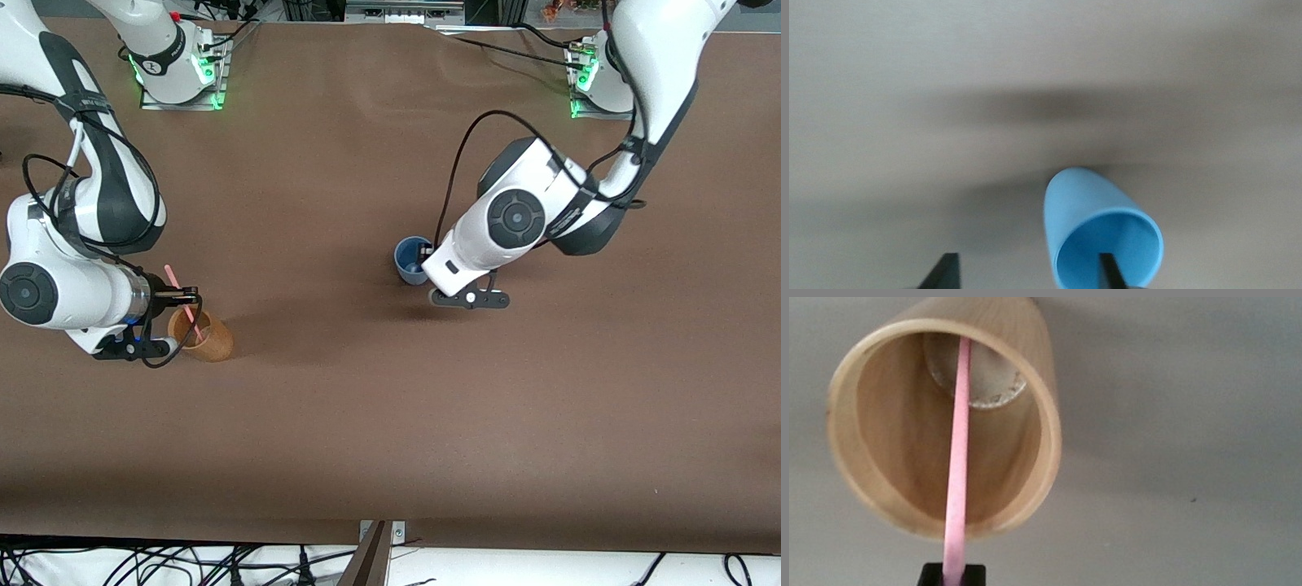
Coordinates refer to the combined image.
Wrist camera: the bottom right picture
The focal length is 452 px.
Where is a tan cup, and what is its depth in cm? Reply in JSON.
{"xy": [891, 439], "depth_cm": 18.7}
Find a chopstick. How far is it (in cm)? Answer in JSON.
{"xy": [958, 463], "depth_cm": 17.3}
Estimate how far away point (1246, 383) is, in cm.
25.8
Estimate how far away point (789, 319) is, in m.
0.269
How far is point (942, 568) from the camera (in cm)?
14.8
